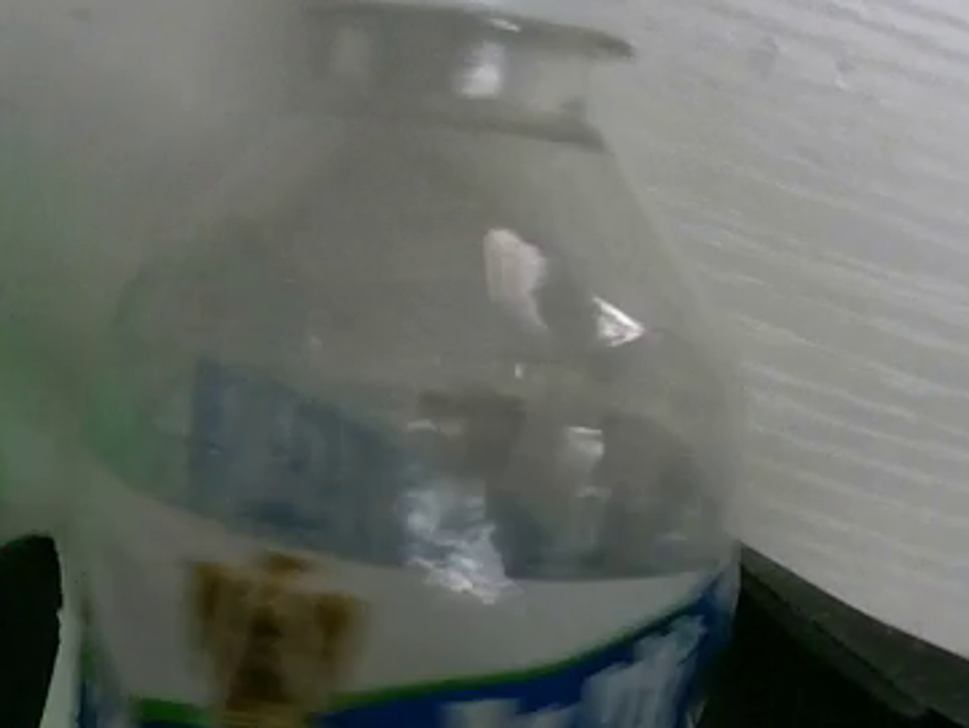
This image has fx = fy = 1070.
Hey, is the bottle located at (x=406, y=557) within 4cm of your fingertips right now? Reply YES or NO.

NO.

